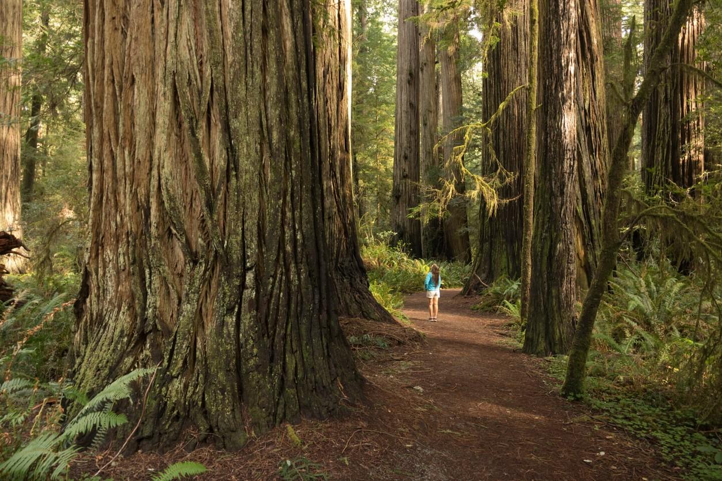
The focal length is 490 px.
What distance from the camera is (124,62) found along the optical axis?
11.9ft

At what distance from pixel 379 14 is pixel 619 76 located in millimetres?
16172

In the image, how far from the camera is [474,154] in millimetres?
23391

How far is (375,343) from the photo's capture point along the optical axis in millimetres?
6199

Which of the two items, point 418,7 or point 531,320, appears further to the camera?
point 418,7

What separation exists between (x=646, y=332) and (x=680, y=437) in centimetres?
190

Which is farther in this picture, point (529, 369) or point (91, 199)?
point (529, 369)

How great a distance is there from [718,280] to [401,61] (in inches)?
643

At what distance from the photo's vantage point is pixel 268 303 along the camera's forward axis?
356 centimetres

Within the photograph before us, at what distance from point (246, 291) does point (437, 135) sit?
16286 millimetres

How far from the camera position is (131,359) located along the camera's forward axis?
3.47 metres

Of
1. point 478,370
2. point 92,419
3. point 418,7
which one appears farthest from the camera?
point 418,7

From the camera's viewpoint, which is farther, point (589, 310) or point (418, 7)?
point (418, 7)

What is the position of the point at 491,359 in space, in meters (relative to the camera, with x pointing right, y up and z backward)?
(1.73, -1.57, -6.43)

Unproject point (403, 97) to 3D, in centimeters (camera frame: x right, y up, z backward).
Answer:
(162, 542, -1845)

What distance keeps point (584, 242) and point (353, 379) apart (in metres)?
4.32

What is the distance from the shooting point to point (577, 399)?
16.0 ft

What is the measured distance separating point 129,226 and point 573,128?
5609 mm

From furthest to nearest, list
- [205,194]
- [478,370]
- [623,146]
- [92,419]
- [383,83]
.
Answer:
[383,83] → [478,370] → [623,146] → [205,194] → [92,419]

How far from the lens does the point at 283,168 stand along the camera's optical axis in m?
3.67

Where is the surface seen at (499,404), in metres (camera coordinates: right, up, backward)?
(1.35, -1.60, -4.77)

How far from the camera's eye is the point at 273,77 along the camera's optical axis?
3631 mm

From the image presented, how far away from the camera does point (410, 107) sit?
1830 cm
